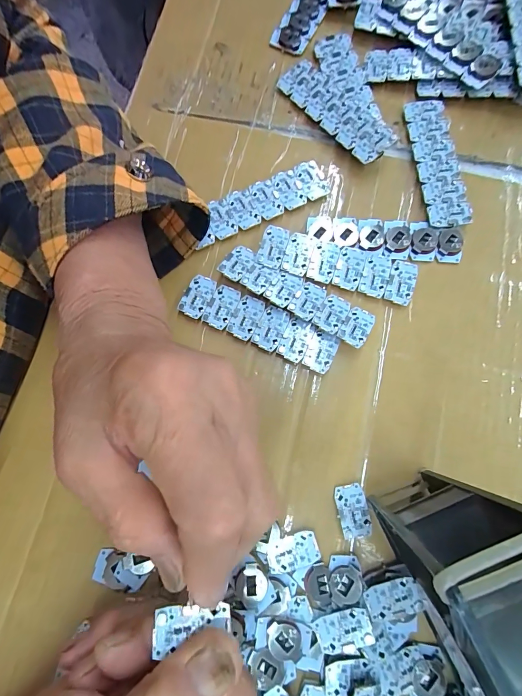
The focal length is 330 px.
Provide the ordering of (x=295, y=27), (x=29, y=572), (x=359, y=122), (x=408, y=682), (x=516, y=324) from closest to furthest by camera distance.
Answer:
(x=408, y=682), (x=29, y=572), (x=516, y=324), (x=359, y=122), (x=295, y=27)

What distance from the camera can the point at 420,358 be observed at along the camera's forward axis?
0.219 meters

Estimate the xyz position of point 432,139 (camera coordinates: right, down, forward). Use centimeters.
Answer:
(12.7, -15.3, 25.4)

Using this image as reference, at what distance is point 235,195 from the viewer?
0.248 metres

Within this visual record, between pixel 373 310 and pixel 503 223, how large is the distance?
11.5 centimetres

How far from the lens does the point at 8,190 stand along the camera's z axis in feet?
0.616

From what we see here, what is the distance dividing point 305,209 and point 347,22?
0.179m

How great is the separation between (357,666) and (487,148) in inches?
14.00

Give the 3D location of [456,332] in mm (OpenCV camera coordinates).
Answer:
(131, -10, 222)

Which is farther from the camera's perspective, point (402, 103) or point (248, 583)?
point (402, 103)

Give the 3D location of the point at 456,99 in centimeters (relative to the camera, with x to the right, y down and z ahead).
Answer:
(15.0, -18.9, 26.5)

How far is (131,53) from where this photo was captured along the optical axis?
26.41 inches

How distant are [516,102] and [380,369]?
234 mm

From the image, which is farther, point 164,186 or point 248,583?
point 164,186

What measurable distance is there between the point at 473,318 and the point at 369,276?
0.248ft

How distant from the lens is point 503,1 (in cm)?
27.5

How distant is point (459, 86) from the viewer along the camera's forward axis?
0.261 meters

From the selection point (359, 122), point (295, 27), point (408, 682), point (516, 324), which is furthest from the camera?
point (295, 27)

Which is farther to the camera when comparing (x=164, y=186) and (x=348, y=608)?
(x=164, y=186)

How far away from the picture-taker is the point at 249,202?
0.248 metres

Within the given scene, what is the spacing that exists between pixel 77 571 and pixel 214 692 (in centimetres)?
12.2

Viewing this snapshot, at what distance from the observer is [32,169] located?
195mm

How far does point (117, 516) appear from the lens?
11.8cm
